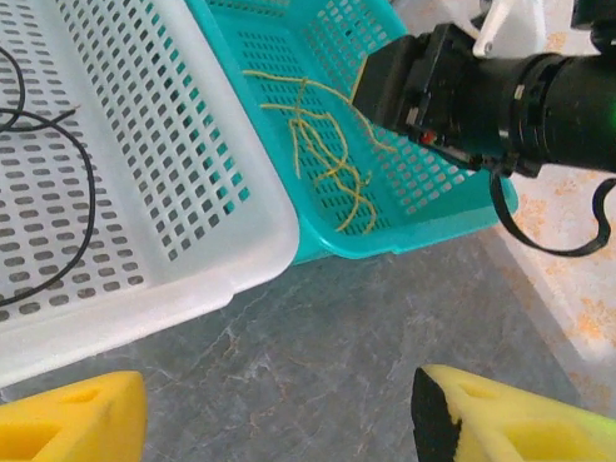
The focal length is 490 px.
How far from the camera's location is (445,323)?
18.48 inches

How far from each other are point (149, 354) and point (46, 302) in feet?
0.218

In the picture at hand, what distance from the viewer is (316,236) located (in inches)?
10.63

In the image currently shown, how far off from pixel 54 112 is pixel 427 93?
24.8cm

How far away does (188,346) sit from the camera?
1.011 ft

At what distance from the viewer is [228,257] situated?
0.893 feet

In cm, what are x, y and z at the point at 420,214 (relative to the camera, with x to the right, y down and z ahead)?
(10.8, -1.6, 48.8)

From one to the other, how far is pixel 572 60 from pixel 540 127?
0.116 ft

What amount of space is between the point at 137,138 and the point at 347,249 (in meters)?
0.160

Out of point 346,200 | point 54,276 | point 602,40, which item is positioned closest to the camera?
point 602,40

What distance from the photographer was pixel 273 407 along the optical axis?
32.3 cm

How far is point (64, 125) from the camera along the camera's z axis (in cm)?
32.4

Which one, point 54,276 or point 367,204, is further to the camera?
point 367,204

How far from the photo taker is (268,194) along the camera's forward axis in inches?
10.47

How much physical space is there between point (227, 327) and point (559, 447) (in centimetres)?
27.5

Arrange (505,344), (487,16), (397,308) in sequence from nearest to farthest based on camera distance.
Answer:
(487,16)
(397,308)
(505,344)

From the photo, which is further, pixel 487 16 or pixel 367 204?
pixel 367 204

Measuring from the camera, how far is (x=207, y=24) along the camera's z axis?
0.309 meters

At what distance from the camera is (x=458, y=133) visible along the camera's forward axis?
0.968ft

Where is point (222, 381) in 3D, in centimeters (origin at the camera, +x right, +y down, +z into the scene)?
(-5.4, 9.5, 31.1)

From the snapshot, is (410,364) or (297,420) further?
(410,364)

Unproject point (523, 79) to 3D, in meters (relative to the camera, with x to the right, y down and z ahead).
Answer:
(0.112, -0.079, 0.261)
